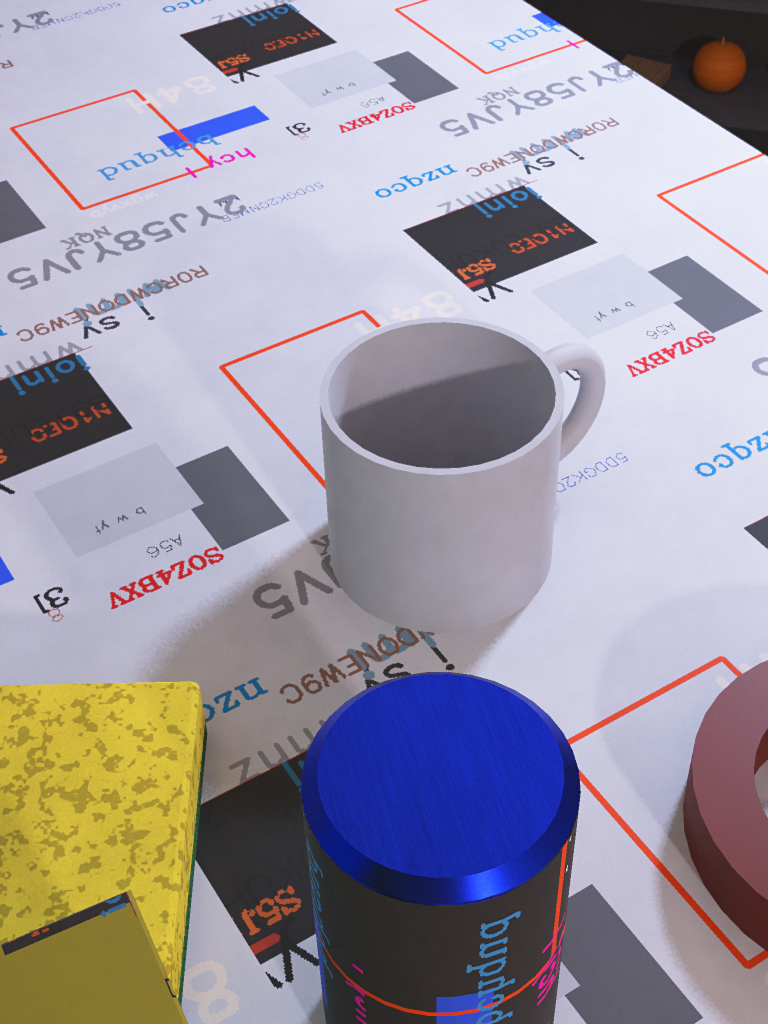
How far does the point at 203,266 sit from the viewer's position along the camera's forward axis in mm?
708

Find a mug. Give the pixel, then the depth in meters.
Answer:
(442, 418), 0.577 meters

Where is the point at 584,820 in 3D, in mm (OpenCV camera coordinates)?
(65, 100, 482)

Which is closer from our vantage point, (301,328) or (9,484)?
(9,484)

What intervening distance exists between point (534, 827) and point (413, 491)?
0.176 m

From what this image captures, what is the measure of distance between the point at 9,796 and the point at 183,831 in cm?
5.6

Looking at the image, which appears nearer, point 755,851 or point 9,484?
point 755,851

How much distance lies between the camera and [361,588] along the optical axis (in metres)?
0.542

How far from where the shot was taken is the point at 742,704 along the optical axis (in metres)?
0.484

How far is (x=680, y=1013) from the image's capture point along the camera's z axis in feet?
1.425

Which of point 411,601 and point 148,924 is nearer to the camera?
point 148,924

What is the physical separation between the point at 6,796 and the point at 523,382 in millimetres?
231

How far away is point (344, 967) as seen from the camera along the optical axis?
0.369m

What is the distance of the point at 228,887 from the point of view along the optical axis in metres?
0.468

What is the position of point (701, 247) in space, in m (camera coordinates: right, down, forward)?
(0.151, -0.126, 0.710)

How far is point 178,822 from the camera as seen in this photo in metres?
0.453

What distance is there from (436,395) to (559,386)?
0.066 meters

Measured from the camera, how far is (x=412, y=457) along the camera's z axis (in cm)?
58.9
